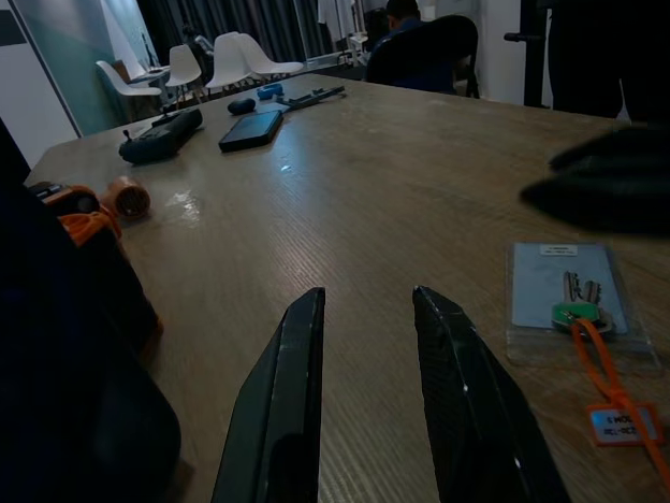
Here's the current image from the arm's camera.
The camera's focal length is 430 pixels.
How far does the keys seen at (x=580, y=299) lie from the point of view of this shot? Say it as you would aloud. twenty-five centimetres
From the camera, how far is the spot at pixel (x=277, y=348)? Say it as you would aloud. eight centimetres
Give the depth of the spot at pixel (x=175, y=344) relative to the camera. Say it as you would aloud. twenty-eight centimetres
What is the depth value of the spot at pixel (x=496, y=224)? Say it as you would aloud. thirty-four centimetres
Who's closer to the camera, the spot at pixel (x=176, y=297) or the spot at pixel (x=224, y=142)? the spot at pixel (x=176, y=297)
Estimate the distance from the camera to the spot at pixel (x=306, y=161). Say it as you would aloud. fifty-six centimetres
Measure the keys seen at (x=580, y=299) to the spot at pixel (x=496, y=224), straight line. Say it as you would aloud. ten centimetres
